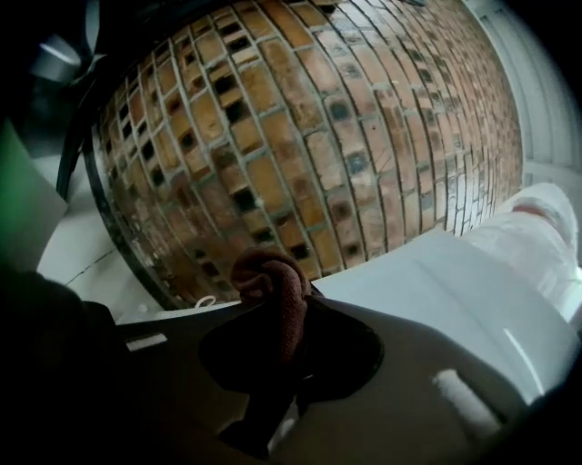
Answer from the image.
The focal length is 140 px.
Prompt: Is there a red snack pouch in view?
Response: no

